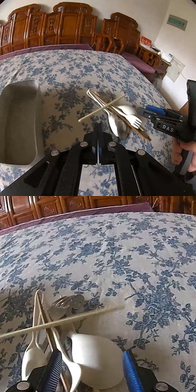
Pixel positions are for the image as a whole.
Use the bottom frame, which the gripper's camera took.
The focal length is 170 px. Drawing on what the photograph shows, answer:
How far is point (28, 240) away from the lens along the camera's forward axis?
19.83 inches

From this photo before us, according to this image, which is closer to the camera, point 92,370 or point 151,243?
point 92,370

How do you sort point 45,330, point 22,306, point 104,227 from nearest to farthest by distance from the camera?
point 45,330, point 22,306, point 104,227

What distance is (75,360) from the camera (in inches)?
6.20

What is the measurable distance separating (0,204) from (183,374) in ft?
5.51

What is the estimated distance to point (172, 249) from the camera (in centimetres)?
32.5

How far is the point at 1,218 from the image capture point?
124.7cm

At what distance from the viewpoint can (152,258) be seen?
12.02 inches

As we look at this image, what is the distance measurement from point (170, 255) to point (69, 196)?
108.8cm

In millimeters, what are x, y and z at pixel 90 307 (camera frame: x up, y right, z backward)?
(-19, -10, -234)

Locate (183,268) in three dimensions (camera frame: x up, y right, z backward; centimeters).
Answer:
(4.8, 15.2, -27.3)

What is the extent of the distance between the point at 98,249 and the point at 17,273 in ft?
0.62

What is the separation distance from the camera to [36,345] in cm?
17.7

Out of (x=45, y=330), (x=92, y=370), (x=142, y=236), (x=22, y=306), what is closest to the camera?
(x=92, y=370)

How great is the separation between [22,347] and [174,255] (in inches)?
12.32

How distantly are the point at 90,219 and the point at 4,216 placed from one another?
1149 mm

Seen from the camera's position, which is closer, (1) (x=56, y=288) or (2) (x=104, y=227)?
(1) (x=56, y=288)

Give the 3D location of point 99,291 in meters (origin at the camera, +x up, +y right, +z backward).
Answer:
(0.003, 0.003, -0.257)

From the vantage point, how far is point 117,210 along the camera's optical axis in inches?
37.47

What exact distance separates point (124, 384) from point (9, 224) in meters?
1.56

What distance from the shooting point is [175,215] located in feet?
1.67

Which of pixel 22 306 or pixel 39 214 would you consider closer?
pixel 22 306

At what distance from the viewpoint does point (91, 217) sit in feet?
1.82
